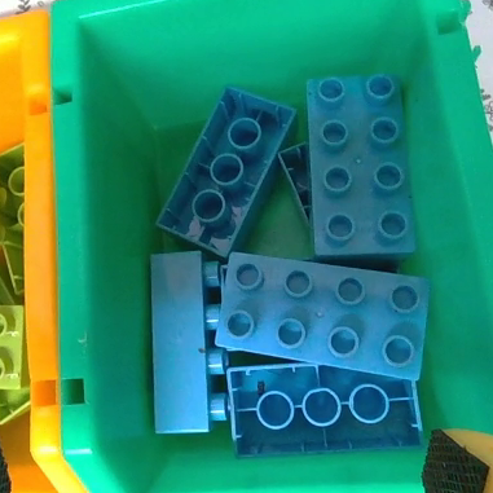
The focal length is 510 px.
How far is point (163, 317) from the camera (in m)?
0.180
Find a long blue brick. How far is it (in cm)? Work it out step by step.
Pixel: (362, 206)
Edges: (311, 171), (406, 166)
Span in the image = sqrt((406 - 311)**2 + (171 - 166)**2) = 95 px
True span ~ 3.0 cm
Depth = focal length * true span / span in the image = 510 * 3.0 / 95 = 16.1 cm
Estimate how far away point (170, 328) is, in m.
0.179
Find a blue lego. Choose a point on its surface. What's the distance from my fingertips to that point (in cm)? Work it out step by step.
Where the fingertips would meet: pixel (215, 457), depth ~ 9.3 cm
Blue lego: pixel (224, 186), depth ~ 19.3 cm
Forward = object depth - fingertip depth = 19.3 - 9.3 = 10.0 cm
Right of the fingertips ~ 0.5 cm
Down from the fingertips ~ -6.5 cm
Distance = sqrt(forward**2 + right**2 + down**2) = sqrt(10.0**2 + 0.5**2 + (-6.5)**2) = 11.9 cm
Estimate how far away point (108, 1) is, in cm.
15.6
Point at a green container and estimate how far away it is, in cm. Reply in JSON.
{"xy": [149, 51], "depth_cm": 17.2}
